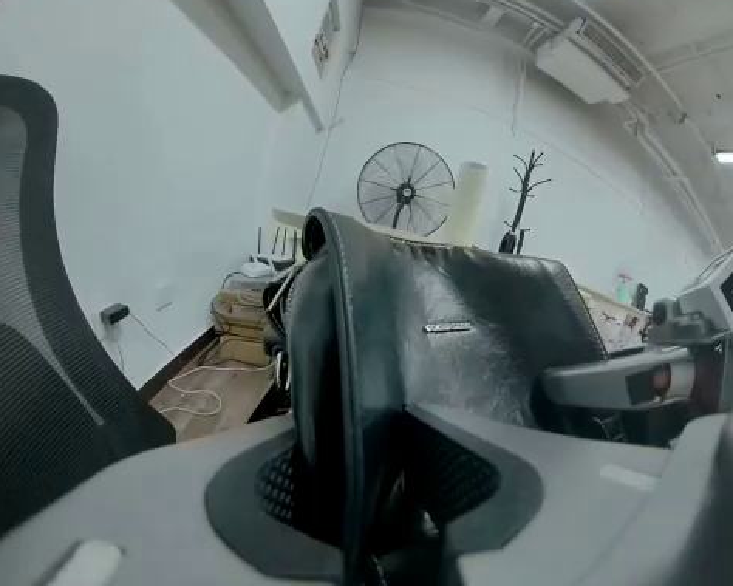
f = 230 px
Relative to the camera, the spot at pixel (542, 251) sits at a depth of 2.1m.
The distance between the lens and the spot at pixel (268, 263) is 1.2m.
With the spot at pixel (201, 217) set to zero depth, the spot at pixel (503, 109) sits at 0.9m.
Of the spot at pixel (279, 105) and the spot at pixel (433, 133), the one farther from the camera is the spot at pixel (433, 133).
The spot at pixel (390, 90) lies at roughly 1.7m from the camera.
A straight line from the spot at pixel (433, 133) to the spot at pixel (268, 263) would be 1.8m long.
Between the spot at pixel (503, 109) and the spot at pixel (390, 90), the distance is 1.1m.
